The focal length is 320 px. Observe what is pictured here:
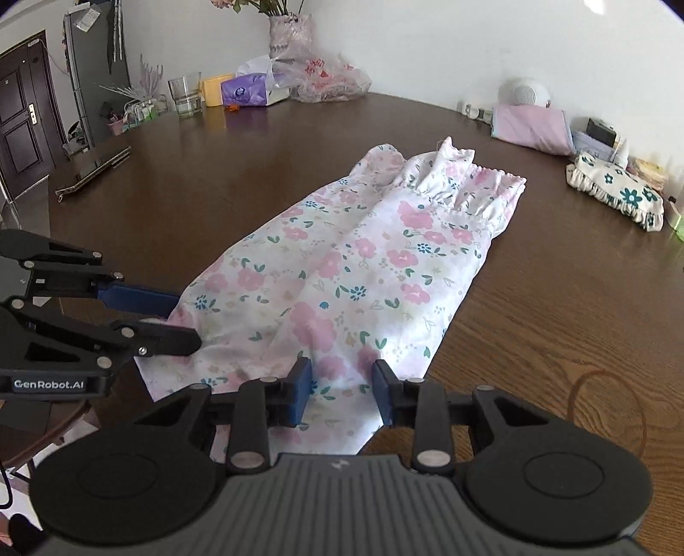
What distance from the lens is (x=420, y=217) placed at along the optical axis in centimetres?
20.8

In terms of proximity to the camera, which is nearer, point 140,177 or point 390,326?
point 390,326

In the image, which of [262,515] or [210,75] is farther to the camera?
[210,75]

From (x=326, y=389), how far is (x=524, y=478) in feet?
0.337

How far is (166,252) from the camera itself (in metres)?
0.258

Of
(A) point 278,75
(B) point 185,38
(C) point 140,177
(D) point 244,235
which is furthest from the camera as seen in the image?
(B) point 185,38

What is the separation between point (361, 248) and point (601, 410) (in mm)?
193

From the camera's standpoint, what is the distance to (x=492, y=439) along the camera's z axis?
61 millimetres

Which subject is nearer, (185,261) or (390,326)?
(390,326)

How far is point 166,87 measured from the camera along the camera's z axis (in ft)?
5.175

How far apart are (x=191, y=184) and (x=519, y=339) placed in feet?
1.276

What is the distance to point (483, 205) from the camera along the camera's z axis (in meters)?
0.236

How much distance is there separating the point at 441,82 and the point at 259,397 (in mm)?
799

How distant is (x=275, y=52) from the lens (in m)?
0.730

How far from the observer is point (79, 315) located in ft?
0.671

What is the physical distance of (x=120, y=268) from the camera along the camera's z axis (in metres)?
0.245

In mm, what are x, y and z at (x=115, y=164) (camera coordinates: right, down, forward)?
(-430, -238, 457)

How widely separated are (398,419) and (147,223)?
1.077 ft

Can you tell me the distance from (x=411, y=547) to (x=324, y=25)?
1056mm

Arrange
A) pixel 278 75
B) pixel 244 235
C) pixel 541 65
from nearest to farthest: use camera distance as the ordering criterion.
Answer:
pixel 244 235, pixel 541 65, pixel 278 75

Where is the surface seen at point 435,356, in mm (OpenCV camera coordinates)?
(55, 39, 182)

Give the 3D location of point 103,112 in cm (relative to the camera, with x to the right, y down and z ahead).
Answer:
(-216.8, -161.6, 193.7)

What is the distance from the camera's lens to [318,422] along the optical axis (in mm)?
131
